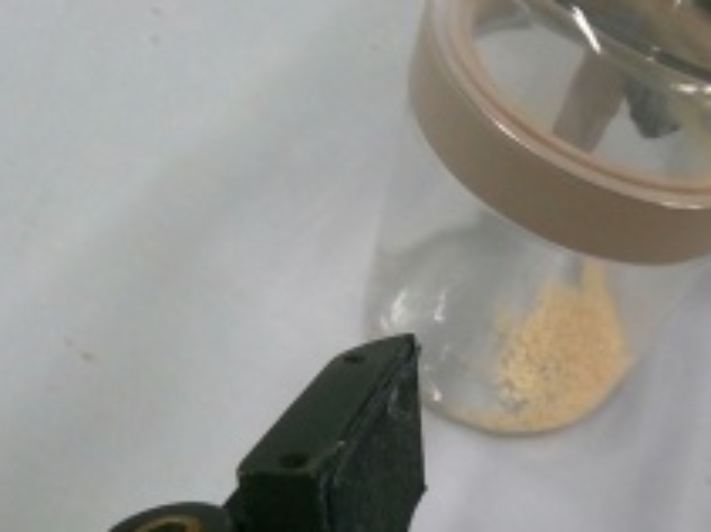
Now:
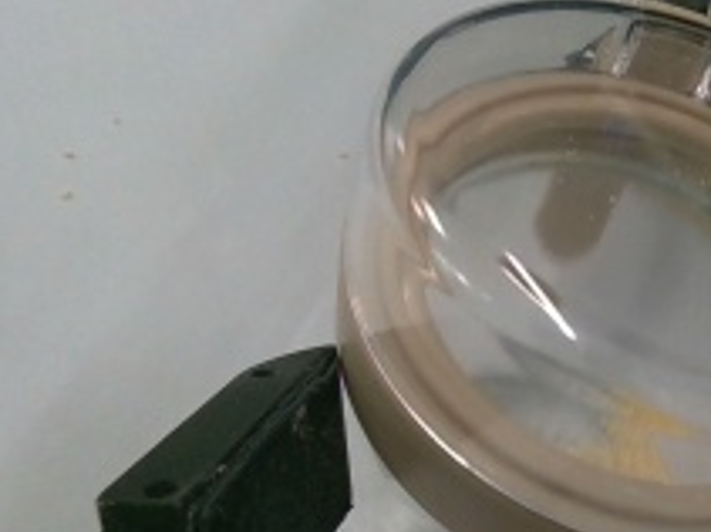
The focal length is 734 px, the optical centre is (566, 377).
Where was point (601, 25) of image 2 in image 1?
out of view
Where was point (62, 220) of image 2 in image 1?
[147, 53]
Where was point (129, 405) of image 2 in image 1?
[197, 188]
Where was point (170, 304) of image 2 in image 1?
[230, 126]
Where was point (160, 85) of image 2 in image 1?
out of view
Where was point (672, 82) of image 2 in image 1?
out of view
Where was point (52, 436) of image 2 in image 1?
[137, 198]
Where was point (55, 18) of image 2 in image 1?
out of view
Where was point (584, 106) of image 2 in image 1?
out of view
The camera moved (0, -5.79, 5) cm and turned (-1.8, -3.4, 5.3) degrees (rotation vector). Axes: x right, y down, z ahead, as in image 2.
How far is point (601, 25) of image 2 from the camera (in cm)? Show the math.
In image 1: out of view, so can't triangulate
Depth ≈ 10.2 cm
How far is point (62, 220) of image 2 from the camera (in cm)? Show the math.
In image 1: (147, 53)
Lens distortion: small
With the camera's turn undone = (147, 53) rotated by (1.8, 3.4, -5.3) degrees = (170, 74)
Shift in y = 74 - 220 = -146 px
Pixels from centre = 74 - 377 = -303 px
Depth = (focal length × move down - pixels from centre × move ahead) / shift = (734 × (-5.79) - (-303) × 5) / (-146) = (-4249.86 - (-1515)) / (-146) = -2734.86 / (-146) = 18.7 cm
